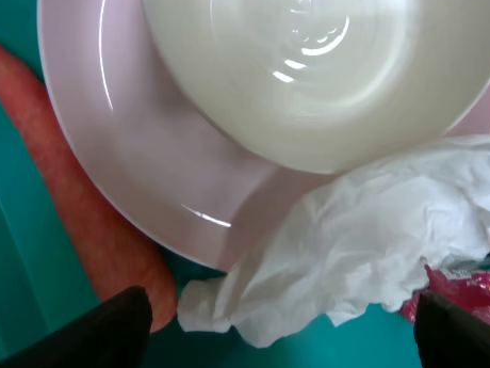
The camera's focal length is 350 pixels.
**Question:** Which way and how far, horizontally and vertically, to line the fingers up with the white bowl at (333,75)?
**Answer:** Jog 2.3 cm right and 4.7 cm up.

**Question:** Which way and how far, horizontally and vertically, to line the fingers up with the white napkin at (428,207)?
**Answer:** Jog 4.7 cm right and 1.6 cm up.

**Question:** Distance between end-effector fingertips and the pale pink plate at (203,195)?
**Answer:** Roughly 7.4 cm.

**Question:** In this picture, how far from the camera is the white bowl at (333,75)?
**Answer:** 15.3 cm from the camera.

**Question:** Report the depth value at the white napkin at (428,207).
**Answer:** Maybe 11.1 cm.

